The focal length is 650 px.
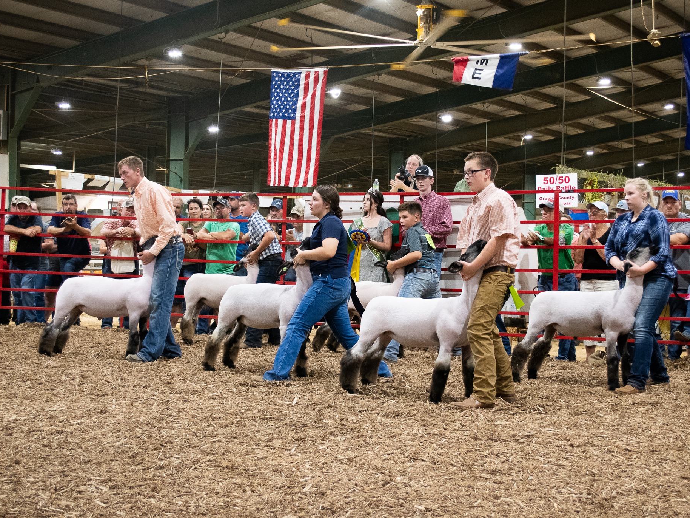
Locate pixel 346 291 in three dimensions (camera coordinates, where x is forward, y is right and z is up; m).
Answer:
(5.61, 0.01, -0.28)

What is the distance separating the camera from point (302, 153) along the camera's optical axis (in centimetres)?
1151

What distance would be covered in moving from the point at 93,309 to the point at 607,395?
16.7 feet

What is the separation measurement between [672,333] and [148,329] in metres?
6.18

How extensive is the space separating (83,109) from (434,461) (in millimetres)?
17574

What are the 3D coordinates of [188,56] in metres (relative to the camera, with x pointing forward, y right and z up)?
(14.96, -3.59, 4.63)

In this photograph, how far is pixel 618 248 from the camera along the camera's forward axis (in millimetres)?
5791

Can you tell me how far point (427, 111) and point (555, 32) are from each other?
5.21 metres

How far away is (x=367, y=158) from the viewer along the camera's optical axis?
2488cm

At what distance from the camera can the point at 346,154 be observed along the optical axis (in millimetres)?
24488

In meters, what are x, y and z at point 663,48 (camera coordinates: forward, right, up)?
(13.25, 6.56, 4.34)

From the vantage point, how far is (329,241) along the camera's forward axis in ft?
17.9

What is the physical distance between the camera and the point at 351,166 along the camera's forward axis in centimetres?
2613

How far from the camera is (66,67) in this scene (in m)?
14.4

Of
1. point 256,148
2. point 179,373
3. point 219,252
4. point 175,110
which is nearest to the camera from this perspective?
point 179,373

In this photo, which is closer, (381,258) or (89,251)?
(381,258)

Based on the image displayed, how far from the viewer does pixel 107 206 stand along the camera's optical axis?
17.1 meters

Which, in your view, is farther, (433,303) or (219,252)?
(219,252)

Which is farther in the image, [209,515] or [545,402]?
[545,402]

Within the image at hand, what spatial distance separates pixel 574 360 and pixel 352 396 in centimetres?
379

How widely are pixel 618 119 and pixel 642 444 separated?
19.2 meters

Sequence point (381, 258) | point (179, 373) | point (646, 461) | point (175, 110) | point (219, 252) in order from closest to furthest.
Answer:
point (646, 461), point (179, 373), point (381, 258), point (219, 252), point (175, 110)

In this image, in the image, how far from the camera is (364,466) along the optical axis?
342 cm
